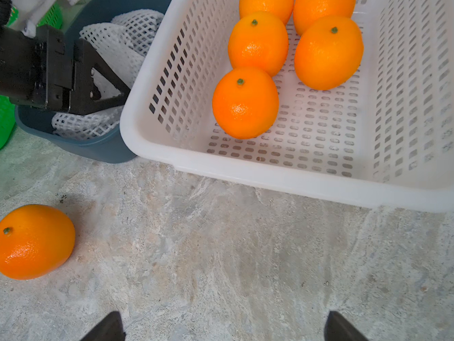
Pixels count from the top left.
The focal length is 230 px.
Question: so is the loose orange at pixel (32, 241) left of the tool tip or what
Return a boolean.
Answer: true

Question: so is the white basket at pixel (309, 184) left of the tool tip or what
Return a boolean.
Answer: false

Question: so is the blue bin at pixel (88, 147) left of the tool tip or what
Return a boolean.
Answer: true

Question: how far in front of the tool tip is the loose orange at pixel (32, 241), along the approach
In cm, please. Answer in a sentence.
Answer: Only counting the approach direction, the loose orange at pixel (32, 241) is forward of the fingertip plane by 12.4 cm.

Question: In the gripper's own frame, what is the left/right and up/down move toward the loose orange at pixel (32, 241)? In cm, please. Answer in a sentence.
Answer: The alignment correction needed for the loose orange at pixel (32, 241) in the end effector's frame is 19.4 cm to the left and 6.0 cm down.

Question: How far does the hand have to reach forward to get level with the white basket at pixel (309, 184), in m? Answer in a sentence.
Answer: Looking down the gripper's axis, the fingertips are behind the white basket at pixel (309, 184) by 0.080 m.

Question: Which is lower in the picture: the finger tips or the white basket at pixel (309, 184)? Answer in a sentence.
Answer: In the picture, the finger tips appear lower than the white basket at pixel (309, 184).

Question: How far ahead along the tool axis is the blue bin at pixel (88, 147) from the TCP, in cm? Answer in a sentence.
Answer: The approach depth from the fingertips to the blue bin at pixel (88, 147) is about 18.8 cm.

